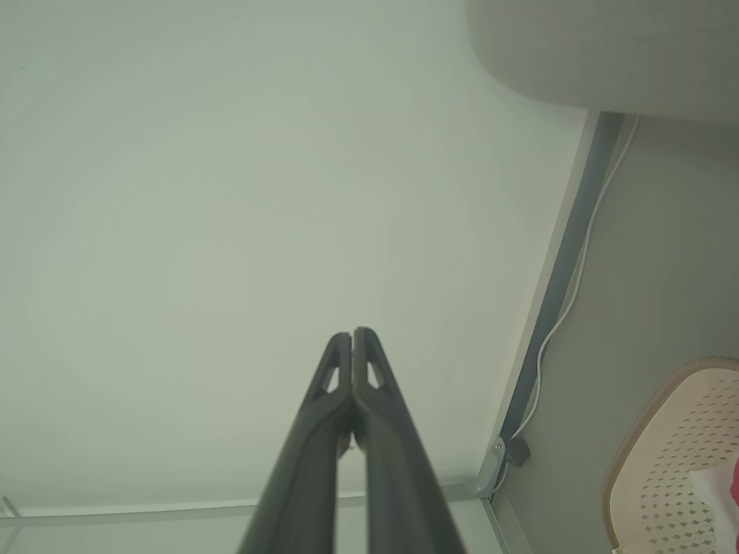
| range to point column 704, row 175 | 51.6 centimetres |
| estimated depth of the basket at column 680, row 431 | 41.3 centimetres |
| depth at point column 116, row 108 | 53.7 centimetres |
